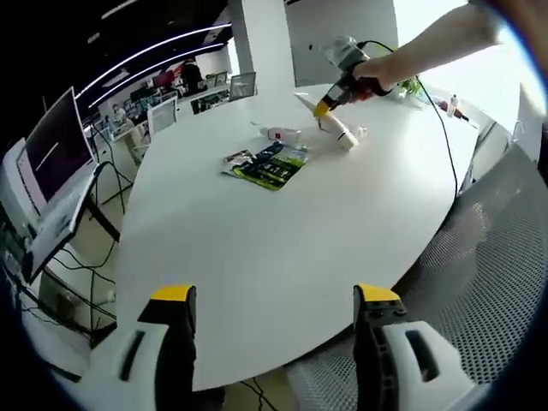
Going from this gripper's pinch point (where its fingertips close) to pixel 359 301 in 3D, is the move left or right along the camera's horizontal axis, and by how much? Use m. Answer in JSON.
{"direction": "right", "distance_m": 0.049}

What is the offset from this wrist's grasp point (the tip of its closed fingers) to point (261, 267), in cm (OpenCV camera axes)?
(-1.6, 2.4, 8.4)

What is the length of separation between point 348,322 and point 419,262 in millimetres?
127

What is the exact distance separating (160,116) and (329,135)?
5.377ft

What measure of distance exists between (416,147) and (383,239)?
34.6cm

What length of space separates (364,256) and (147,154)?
822mm

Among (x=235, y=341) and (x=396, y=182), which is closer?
(x=235, y=341)

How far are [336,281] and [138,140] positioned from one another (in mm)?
3066

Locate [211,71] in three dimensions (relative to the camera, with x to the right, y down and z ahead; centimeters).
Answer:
(-187.2, -378.4, 381.3)

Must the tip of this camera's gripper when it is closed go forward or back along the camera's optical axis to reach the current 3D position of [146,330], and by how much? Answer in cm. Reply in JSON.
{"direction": "back", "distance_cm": 7.4}

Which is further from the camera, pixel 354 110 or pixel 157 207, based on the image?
pixel 354 110

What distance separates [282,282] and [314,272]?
3.8cm

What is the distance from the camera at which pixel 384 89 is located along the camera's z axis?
248 millimetres

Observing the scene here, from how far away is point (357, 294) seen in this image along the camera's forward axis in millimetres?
93

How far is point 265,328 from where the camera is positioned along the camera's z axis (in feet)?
0.512

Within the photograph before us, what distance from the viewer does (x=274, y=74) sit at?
7.938 ft

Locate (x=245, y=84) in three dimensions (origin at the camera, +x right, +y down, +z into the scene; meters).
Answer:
(-0.390, -1.472, 1.816)

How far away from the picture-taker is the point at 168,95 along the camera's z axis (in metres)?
3.063

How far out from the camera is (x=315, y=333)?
14.5 centimetres

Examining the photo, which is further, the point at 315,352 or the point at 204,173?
the point at 204,173

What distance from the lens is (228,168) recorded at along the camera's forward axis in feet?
1.221

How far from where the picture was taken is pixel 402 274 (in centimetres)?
16.8

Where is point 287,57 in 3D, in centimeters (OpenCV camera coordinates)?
(16.7, -248.8, 229.1)

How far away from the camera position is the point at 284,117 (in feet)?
1.887

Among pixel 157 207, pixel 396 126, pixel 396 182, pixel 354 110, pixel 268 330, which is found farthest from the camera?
pixel 354 110

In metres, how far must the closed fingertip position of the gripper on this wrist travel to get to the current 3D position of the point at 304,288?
0.078

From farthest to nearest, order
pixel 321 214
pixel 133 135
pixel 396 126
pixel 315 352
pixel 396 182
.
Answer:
pixel 133 135, pixel 396 126, pixel 396 182, pixel 321 214, pixel 315 352
